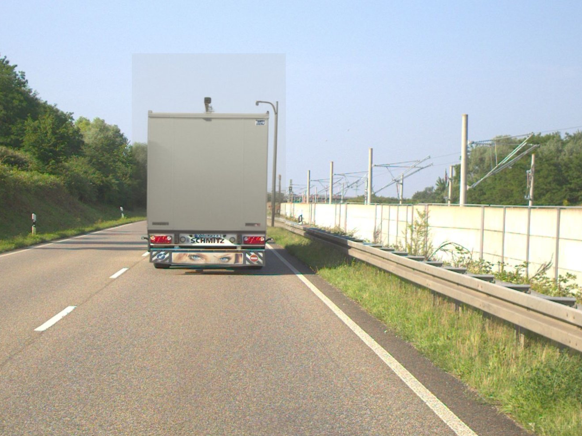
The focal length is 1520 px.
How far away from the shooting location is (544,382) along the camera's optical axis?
34.8 ft

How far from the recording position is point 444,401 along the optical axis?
37.6 ft

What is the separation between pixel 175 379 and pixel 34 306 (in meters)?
8.26

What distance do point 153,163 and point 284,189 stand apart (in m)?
2.59

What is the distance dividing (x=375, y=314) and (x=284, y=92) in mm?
10595

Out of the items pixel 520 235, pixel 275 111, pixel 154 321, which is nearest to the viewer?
pixel 154 321

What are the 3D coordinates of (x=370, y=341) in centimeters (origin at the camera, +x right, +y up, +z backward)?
(85, -131, -1624)

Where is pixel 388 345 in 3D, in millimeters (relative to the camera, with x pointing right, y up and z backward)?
(1008, -1308, -15774)

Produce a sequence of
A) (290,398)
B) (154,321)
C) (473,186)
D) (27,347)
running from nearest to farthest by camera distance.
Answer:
(290,398)
(27,347)
(154,321)
(473,186)

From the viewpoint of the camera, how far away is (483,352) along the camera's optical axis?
46.8 ft

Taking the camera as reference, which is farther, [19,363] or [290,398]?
[19,363]

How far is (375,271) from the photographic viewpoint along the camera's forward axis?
93.5 feet

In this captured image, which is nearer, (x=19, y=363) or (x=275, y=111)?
(x=19, y=363)

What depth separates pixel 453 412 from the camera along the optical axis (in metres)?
10.9

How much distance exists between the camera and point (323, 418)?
1055cm

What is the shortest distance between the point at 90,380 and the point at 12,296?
33.5 feet

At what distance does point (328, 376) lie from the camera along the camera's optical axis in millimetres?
12983

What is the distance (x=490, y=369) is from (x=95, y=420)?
12.8ft

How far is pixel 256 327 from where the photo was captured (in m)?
17.7

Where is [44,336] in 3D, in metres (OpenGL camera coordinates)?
(-2.63, -1.26, -16.09)

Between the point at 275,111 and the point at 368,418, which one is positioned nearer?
the point at 368,418

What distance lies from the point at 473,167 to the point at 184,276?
4660cm

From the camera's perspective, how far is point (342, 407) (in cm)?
1116
